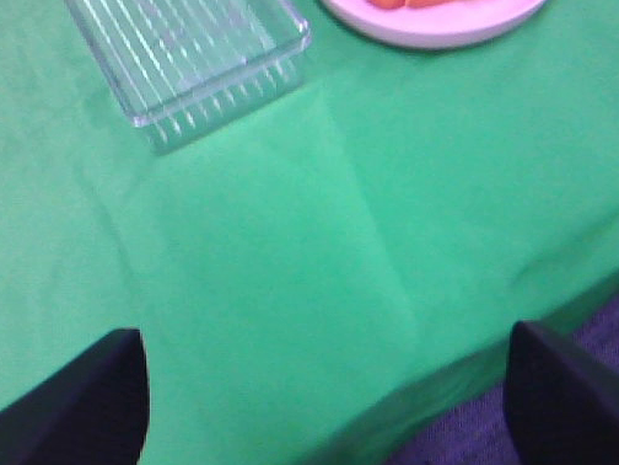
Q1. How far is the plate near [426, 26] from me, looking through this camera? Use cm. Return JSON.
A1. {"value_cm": 45.4}

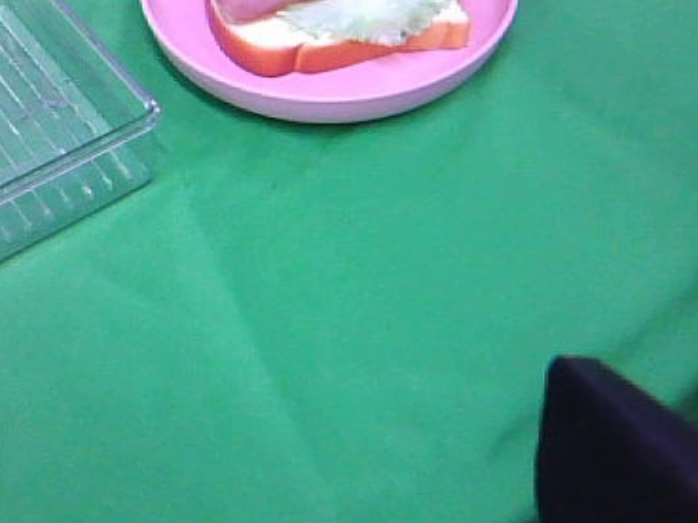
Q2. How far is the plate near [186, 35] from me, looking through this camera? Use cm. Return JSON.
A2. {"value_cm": 50.9}

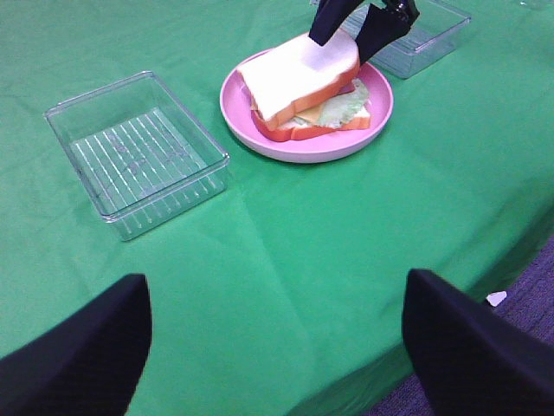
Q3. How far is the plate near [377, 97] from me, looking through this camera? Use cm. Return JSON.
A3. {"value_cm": 53.0}

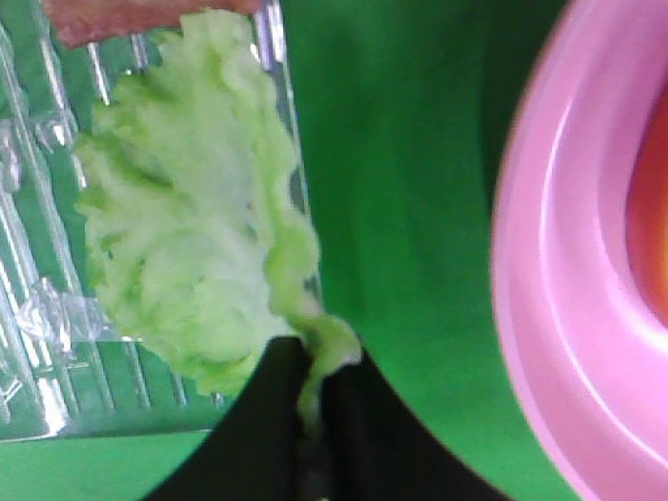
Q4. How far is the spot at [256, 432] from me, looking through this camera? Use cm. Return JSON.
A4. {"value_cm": 8.5}

